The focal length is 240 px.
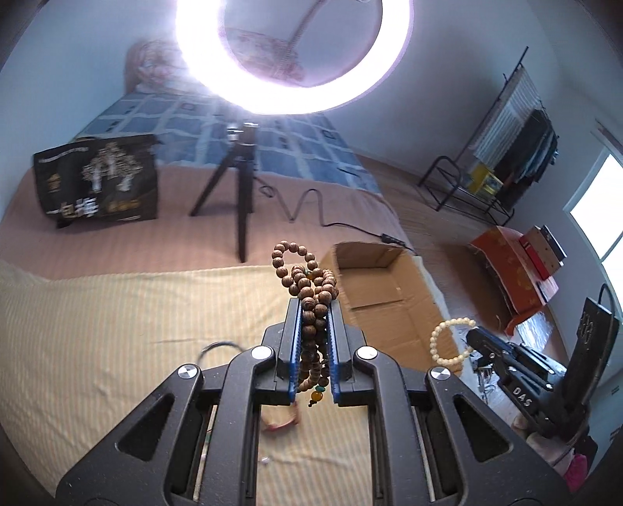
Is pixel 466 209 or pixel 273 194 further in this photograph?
pixel 466 209

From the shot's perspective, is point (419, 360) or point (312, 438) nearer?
point (312, 438)

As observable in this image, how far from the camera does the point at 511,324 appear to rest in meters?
1.06

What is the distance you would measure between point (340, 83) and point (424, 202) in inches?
66.18

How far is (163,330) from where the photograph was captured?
0.784 ft

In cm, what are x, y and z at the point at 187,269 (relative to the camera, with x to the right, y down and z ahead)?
(-17.8, 3.4, 31.0)

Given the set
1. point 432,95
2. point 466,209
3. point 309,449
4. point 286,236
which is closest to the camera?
point 309,449

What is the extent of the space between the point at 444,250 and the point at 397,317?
3.810 feet

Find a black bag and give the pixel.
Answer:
(97,179)

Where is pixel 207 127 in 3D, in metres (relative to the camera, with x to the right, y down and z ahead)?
(-0.319, -0.362, 0.621)

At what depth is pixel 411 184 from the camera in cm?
184.0

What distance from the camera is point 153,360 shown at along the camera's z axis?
0.21m

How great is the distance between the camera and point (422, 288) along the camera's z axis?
1.269ft

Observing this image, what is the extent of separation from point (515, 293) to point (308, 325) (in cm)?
168.2

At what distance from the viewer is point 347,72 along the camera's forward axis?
0.23m

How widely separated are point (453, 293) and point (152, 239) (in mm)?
1268

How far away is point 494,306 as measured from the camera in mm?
1189

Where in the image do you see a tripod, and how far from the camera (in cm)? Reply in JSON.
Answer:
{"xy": [241, 195], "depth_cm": 31.5}

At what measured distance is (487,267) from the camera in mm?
1352

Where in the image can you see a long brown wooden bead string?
(308,280)
